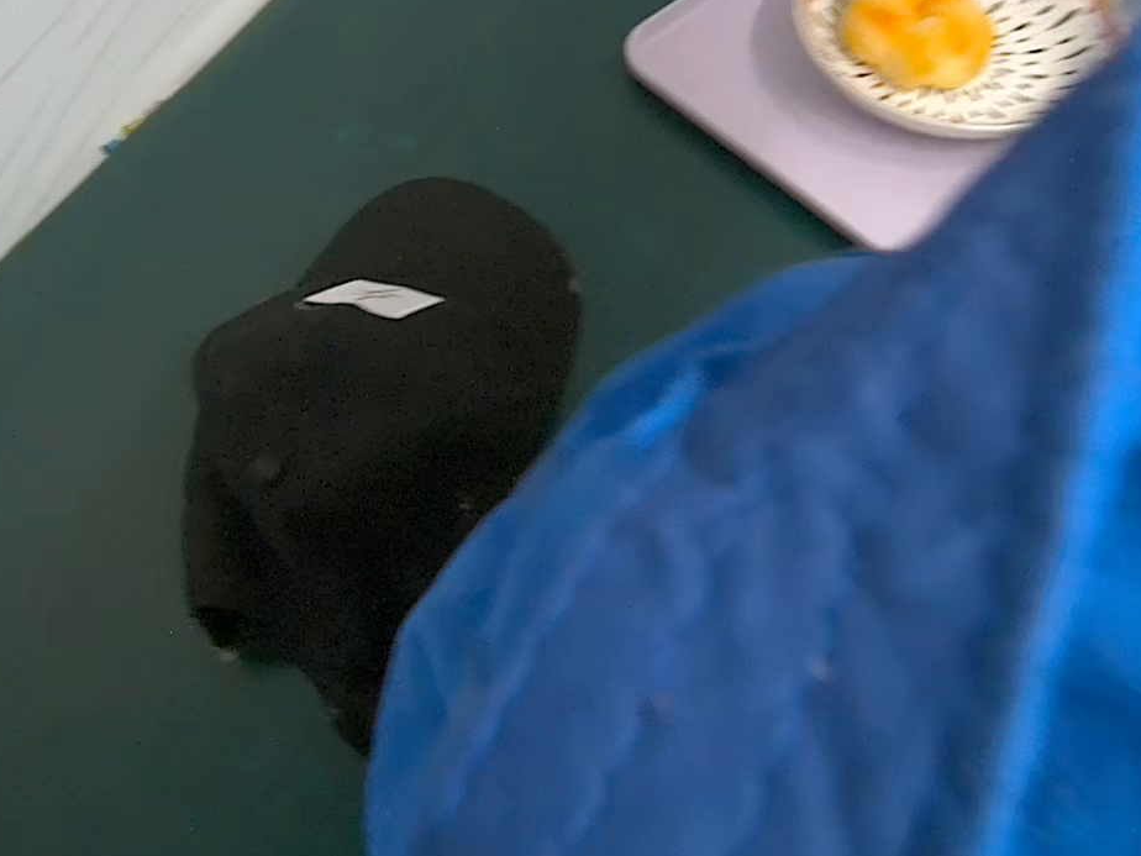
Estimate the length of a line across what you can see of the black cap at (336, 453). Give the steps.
Actual size: about 25.4 cm
Edges: (224, 648), (488, 193)
Size in the image = sqrt((488 - 224)^2 + (648 - 193)^2) = 526 px
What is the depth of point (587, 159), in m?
0.53
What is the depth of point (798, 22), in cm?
54.8
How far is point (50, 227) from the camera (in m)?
0.51
